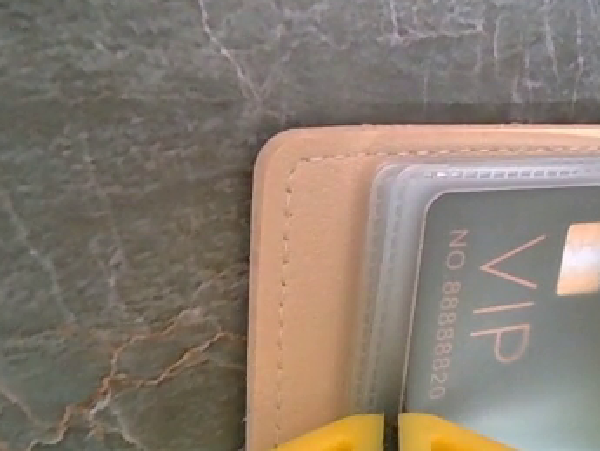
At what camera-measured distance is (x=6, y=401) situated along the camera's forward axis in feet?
0.27

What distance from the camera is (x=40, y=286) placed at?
7.9cm

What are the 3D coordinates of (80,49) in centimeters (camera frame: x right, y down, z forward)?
(-2.2, -1.8, 7.2)

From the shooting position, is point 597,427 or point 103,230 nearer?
point 103,230

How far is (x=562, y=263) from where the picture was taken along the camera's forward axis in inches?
3.84

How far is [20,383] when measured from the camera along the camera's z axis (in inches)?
3.27

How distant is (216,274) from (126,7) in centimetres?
3.3

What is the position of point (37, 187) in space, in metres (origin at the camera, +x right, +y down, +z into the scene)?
(-0.027, -0.004, 0.075)

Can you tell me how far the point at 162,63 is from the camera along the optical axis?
7.5cm

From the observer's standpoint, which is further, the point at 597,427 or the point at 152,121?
the point at 597,427

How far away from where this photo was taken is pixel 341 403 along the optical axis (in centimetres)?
9.6

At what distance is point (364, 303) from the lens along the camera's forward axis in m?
0.09

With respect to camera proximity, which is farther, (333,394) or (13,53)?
(333,394)

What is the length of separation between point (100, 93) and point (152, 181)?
11 millimetres

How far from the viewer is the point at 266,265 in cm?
8.4

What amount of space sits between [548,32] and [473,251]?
31 mm

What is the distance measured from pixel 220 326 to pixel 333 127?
29mm

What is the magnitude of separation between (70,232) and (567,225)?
66 millimetres

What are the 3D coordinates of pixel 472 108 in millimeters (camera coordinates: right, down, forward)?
(23, -16, 89)

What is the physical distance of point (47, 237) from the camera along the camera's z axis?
7.8 centimetres
